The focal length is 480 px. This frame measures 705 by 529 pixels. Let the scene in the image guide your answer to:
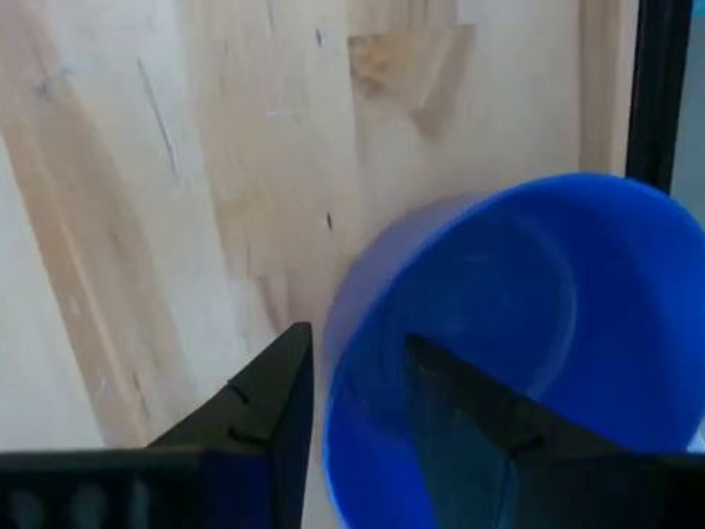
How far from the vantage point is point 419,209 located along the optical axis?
156 mm

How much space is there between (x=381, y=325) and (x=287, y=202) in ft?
0.167

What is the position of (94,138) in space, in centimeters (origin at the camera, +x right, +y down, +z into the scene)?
(-6.7, -3.2, 11.8)

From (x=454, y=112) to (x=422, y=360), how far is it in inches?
3.53

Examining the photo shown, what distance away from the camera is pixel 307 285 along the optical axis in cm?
15.1

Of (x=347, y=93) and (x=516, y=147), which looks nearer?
(x=347, y=93)

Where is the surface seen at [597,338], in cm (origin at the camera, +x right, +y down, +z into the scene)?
(7.9, 2.4, 16.0)

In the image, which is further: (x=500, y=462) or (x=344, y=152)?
(x=344, y=152)

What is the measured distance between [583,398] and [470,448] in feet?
0.355

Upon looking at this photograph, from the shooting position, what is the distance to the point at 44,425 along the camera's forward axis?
0.441 feet

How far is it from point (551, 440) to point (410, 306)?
0.094 metres

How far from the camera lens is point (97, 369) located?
0.443 ft

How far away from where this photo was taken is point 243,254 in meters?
0.140

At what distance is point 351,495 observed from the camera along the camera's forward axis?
13.5cm

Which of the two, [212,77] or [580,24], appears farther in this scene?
[580,24]

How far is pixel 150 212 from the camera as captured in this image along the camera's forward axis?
12.8cm

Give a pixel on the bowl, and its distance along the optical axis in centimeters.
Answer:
(547,324), 16.9 centimeters

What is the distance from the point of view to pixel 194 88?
0.402ft
